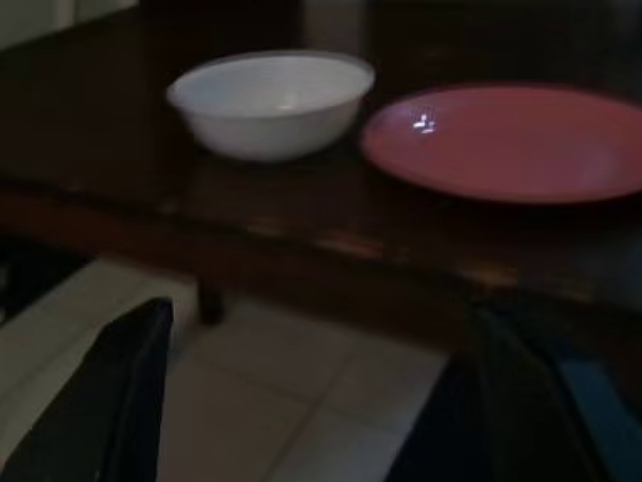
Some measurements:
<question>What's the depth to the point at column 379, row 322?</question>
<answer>Roughly 15.0 inches.</answer>
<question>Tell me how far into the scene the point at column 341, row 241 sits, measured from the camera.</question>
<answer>Roughly 14.5 inches.</answer>
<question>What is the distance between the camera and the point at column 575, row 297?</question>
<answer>Roughly 12.6 inches.</answer>
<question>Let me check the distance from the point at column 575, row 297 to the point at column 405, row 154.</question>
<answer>Roughly 6.7 inches.</answer>
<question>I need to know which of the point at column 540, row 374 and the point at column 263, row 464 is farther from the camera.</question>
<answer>The point at column 263, row 464.</answer>
